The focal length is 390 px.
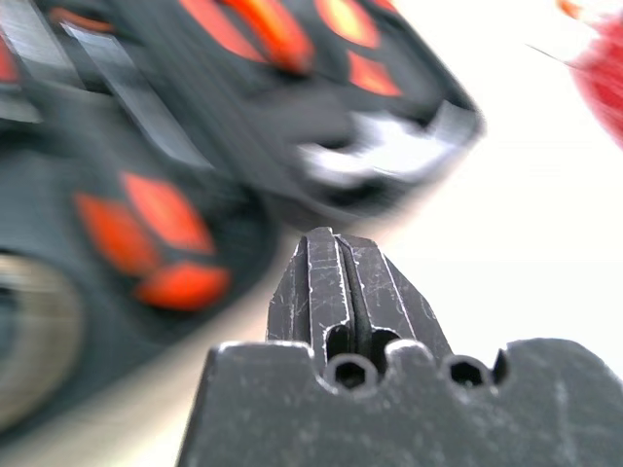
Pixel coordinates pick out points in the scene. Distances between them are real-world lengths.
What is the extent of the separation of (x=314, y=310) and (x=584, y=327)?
213mm

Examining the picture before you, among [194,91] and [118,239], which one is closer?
[118,239]

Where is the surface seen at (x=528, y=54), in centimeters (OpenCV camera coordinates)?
(19.8, -15.9, 35.0)

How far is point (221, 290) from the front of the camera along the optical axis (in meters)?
0.150

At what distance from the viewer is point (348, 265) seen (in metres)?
0.078

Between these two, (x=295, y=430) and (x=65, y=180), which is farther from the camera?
(x=65, y=180)

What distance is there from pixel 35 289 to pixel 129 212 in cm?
3.8

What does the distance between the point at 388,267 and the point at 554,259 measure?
0.200 meters

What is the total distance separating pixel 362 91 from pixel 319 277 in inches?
6.19

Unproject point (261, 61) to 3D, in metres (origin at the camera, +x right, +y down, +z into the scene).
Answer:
(-0.024, -0.084, 0.193)

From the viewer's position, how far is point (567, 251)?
0.776 feet

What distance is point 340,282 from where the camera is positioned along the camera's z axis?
7.1 centimetres

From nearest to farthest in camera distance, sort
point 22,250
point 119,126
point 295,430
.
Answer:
1. point 295,430
2. point 22,250
3. point 119,126

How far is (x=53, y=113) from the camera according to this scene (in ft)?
0.465

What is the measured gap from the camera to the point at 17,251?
125mm

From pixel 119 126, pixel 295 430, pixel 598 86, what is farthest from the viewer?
pixel 598 86

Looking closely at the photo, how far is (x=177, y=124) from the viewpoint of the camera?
6.39 inches

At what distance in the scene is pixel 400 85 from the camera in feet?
0.720

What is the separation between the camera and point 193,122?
6.32 inches

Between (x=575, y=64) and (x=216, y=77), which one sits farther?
(x=575, y=64)

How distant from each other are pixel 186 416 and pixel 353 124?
0.484 feet

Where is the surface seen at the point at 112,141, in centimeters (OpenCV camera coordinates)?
(-7.5, -3.4, 14.6)
